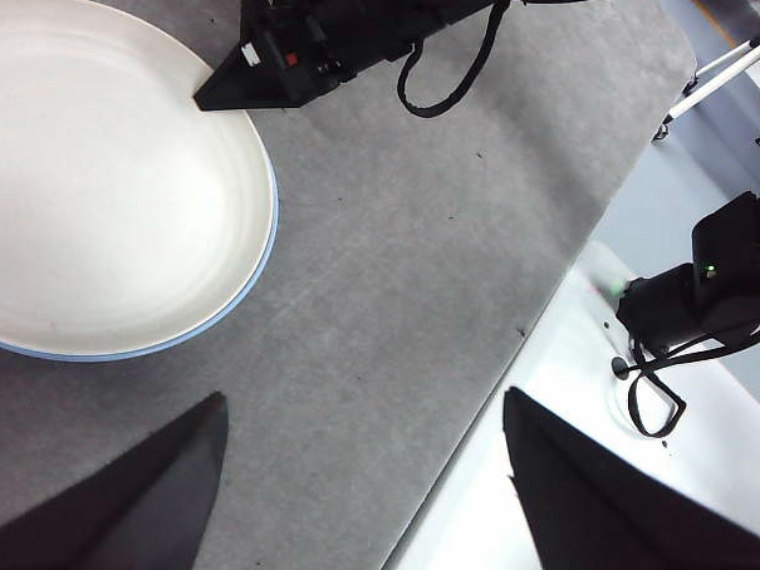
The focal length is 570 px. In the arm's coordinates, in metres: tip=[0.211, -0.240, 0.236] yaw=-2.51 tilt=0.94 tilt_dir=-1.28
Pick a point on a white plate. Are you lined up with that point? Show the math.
White plate: at (116, 224)
Spot straight below the gripper: (197, 512)
Error right in the image ~ -0.069 m
Error up in the image ~ 0.138 m
Image right, in the arm's axes = (cos(yaw), sin(yaw)) = (cos(-2.51), sin(-2.51)) = (-0.807, -0.590)
Image up, in the arm's axes = (-sin(yaw), cos(yaw)) = (0.590, -0.807)
Move = error right * image right + error up * image up = -0.069 * (-0.807, -0.590) + 0.138 * (0.590, -0.807) = (0.137, -0.071) m
Goal = tip + move = (0.211, -0.240) + (0.137, -0.071) = (0.348, -0.311) m
Length of the move = sqrt(0.137**2 + (-0.071)**2) = 0.154 m
Lined up (within 0.02 m)? 0.154 >= 0.02, so no
